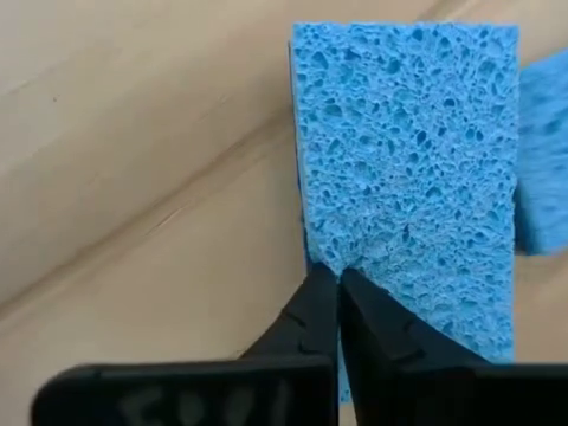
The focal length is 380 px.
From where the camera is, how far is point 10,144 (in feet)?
0.397

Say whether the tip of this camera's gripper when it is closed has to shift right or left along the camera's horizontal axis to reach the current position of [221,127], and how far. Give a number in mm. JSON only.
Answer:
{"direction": "left", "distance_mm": 37}

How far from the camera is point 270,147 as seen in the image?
0.134m

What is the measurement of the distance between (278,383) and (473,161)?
96mm

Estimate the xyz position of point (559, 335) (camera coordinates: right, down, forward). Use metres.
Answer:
(0.120, 0.054, 0.159)

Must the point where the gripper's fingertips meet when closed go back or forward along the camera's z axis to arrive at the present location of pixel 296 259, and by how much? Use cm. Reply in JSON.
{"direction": "forward", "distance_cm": 2.9}

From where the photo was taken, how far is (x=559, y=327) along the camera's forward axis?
159 mm

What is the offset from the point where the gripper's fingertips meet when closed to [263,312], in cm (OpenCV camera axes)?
(-2.4, 1.5, 2.8)

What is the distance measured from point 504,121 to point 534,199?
0.037 metres

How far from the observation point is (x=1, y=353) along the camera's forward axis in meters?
0.124

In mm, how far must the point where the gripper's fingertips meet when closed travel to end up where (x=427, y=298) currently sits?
26

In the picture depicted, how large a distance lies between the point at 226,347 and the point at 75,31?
114mm

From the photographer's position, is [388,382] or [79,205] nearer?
[388,382]

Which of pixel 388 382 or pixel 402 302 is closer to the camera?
pixel 388 382

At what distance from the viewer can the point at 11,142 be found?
4.77 inches

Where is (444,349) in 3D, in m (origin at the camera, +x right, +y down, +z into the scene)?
(0.026, 0.022, 0.060)

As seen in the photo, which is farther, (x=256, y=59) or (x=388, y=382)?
(x=256, y=59)

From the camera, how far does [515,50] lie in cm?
10.5

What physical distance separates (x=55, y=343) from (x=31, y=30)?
9.8 cm

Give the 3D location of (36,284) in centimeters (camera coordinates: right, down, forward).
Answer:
(-7.8, 2.3, 12.4)

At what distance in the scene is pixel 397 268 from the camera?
10.8 cm

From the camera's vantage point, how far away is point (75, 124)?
0.124m

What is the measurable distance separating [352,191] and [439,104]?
0.035 meters

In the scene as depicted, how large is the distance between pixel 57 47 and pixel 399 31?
0.103 m

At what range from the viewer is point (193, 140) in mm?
130
